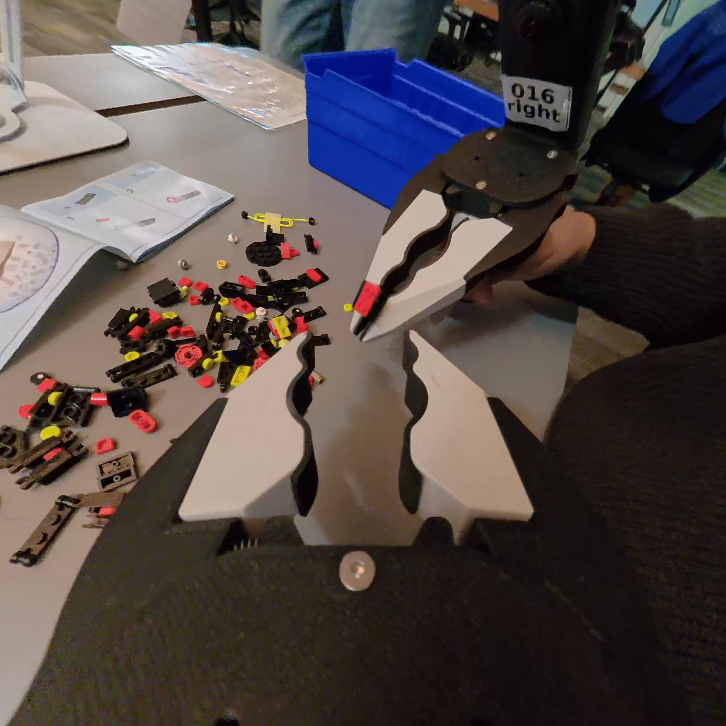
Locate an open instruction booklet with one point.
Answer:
[130, 208]

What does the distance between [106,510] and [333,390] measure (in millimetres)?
136

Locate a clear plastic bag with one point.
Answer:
[219, 78]

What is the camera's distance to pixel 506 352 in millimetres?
285

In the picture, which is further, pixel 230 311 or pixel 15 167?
pixel 15 167

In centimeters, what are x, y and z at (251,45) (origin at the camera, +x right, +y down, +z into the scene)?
(-84.8, -240.5, 231.1)

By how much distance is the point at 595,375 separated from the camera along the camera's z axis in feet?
0.829

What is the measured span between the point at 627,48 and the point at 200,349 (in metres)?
1.688

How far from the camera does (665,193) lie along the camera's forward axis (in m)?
1.813

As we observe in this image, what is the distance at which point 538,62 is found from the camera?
14.4 centimetres

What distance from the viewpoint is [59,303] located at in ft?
0.689

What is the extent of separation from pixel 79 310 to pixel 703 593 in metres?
0.373

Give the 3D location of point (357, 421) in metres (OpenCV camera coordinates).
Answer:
(-0.004, 0.040, 0.212)

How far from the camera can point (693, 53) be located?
148.3 cm

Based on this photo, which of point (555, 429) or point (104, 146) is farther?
point (104, 146)

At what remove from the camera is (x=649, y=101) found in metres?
1.647

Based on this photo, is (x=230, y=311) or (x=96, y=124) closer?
(x=230, y=311)

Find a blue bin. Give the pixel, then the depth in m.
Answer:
(377, 117), 0.312 m

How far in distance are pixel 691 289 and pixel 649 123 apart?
2347 mm

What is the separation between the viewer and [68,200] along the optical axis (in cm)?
26.4
